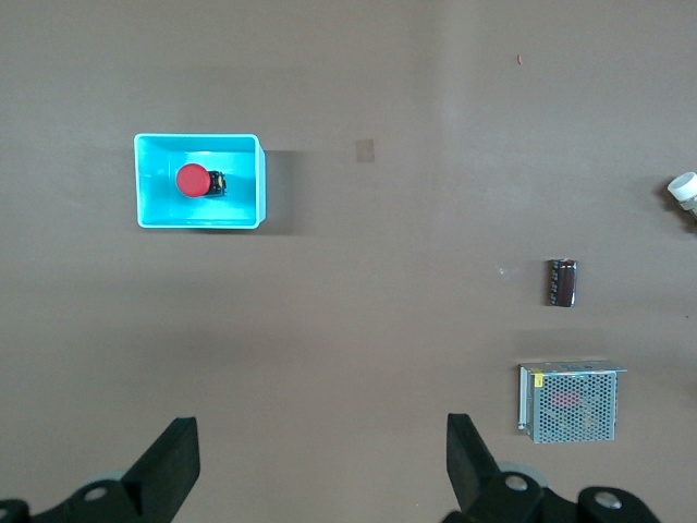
Question: Straight-line distance, the surface at column 255, row 22 to the surface at column 587, row 477? Round it.
Answer: Just about 78 centimetres.

Question: How far does the surface at column 182, row 82 lie from the point of view of this shot? Round it.
Answer: It's roughly 54 centimetres from the lens.

Question: distance from camera to the surface at column 83, row 311? Round it.
Answer: I'd say 58 centimetres.

Question: Can you tell how far the surface at column 48, row 398 is from the camera? Round it.
Answer: That's 60 centimetres.

Question: The surface at column 295, row 64 closer than 24 centimetres to the lens?
Answer: No

Question: Find out if the surface at column 255, row 22 is farther than 20 centimetres from the camera
Answer: Yes

Question: Distance from the surface at column 48, row 398 to the surface at column 295, row 64? Round it.
Answer: I get 58 centimetres.

Question: What's the z-distance of the surface at column 579, row 397 from the camera? Round it.
Answer: Depth: 56 centimetres.

